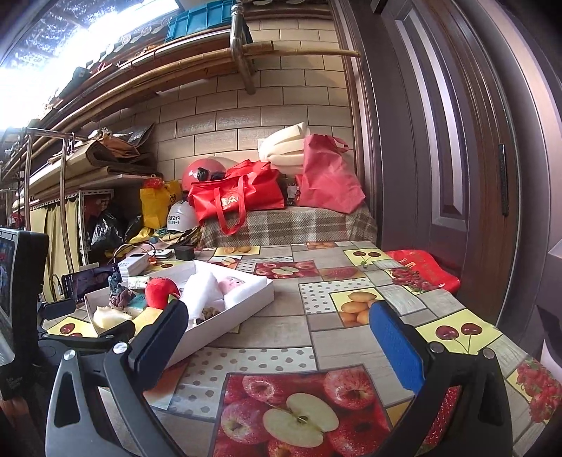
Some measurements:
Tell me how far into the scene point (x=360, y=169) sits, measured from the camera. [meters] About 0.963 m from the camera.
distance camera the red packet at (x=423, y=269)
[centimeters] Its depth is about 65.2 cm.
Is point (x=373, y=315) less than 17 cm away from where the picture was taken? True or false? True.
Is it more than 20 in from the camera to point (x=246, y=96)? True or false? True.
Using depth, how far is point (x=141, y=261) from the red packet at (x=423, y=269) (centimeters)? Straight line: 94.0 cm.
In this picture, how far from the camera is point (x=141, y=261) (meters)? Close to 0.552 m.
